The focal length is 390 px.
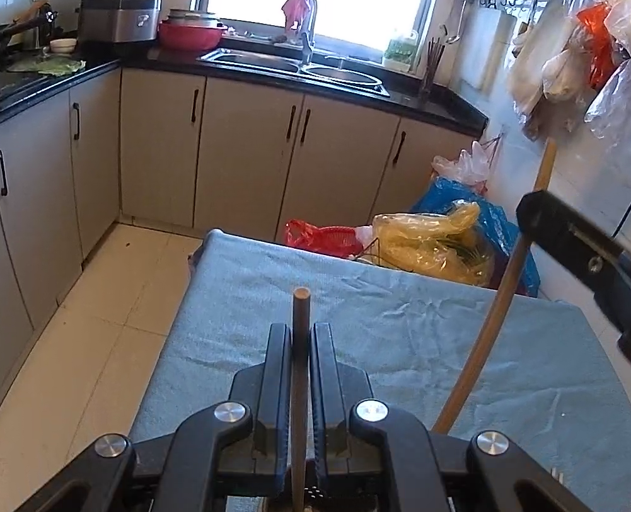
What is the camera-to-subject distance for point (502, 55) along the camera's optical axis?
48.17 inches

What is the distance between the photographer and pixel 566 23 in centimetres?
70.8

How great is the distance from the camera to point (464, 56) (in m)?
1.523

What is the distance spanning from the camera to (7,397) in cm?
83.4

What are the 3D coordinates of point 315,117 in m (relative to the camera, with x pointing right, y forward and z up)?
(0.002, 1.357, 0.507)

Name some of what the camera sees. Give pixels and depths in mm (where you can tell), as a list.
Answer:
- longer wooden stick (497, 315): 143 mm
- thin brown wooden chopstick (299, 380)
- blue cloth (399, 316): 518 mm

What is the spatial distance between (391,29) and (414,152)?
0.792m

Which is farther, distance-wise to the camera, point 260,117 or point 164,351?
point 260,117

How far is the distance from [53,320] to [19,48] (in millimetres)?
1113

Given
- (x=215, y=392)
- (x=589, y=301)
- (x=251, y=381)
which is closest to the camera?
(x=251, y=381)

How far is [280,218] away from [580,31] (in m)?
1.314

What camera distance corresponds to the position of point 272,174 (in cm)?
150.4

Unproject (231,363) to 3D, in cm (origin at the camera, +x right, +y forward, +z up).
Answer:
(-8.8, 39.3, -11.4)

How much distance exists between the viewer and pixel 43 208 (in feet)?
3.134

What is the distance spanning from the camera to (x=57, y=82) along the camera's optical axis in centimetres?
84.1

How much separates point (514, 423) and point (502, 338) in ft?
0.506

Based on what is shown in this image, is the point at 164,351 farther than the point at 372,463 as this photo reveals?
Yes

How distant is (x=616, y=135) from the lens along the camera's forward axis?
1.908ft
